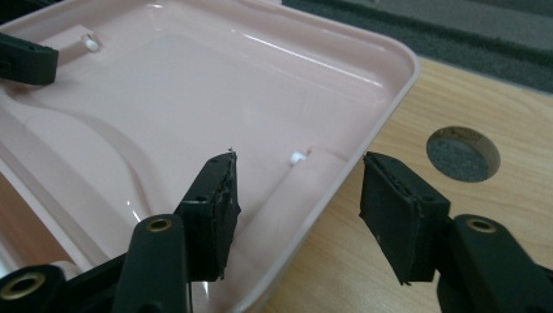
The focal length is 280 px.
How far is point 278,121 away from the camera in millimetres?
185

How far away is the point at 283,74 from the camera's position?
20.0cm

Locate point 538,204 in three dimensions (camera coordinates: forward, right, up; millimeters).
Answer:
(184, 171, -31)

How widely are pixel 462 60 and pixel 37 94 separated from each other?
122.2cm

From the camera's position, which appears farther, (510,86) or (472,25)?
(472,25)

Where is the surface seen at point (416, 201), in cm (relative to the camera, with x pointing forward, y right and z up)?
(7.0, 3.5, -1.1)

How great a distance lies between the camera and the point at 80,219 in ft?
0.48

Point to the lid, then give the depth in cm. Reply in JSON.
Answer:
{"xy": [196, 84], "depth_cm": 20.1}

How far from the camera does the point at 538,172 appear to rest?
194 mm

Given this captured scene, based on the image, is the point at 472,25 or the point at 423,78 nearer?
the point at 423,78

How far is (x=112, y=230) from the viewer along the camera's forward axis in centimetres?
14.3

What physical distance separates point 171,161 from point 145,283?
13.1 centimetres

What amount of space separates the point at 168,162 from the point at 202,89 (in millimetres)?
59

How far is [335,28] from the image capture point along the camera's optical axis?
0.581 feet

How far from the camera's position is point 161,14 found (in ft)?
0.74

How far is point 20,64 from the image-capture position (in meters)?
0.15

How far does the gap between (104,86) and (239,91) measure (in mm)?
93

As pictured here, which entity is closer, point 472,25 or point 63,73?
point 63,73
